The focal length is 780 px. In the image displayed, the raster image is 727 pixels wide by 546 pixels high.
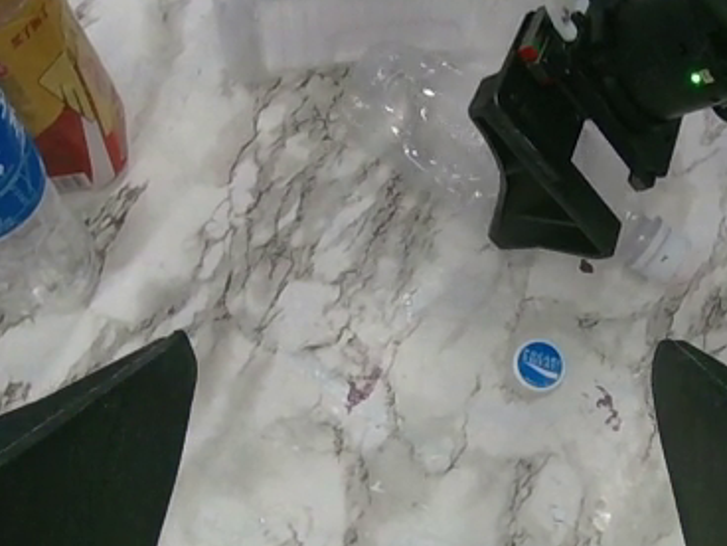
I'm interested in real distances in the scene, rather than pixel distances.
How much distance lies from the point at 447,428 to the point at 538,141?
16.8 cm

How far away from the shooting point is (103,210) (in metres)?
0.450

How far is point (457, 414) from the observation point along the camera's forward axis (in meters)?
0.410

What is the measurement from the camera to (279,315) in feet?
1.408

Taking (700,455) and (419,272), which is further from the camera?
(419,272)

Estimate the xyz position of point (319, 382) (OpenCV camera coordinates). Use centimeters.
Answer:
(-2.2, 5.8, 41.6)

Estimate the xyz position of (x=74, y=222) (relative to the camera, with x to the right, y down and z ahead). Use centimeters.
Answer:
(-13.8, -2.4, 39.0)

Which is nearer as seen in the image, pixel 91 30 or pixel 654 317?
pixel 654 317

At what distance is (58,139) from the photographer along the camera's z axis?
40.0cm

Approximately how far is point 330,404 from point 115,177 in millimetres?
179

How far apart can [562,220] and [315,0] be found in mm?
182

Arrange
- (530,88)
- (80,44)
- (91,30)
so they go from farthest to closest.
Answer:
(91,30) > (80,44) > (530,88)

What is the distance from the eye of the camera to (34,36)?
343mm

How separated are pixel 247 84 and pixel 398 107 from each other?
9.2cm

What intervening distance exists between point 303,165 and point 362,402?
145mm

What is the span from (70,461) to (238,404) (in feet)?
1.012

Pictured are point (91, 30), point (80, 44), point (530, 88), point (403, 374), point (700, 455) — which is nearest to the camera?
point (700, 455)

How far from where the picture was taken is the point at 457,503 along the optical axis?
394 mm

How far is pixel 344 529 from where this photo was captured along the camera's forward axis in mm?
390

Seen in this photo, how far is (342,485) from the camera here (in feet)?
1.303

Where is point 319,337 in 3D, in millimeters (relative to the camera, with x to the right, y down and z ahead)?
(-23, 35, 425)

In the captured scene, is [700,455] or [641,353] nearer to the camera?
[700,455]

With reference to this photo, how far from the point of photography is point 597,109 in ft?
1.050
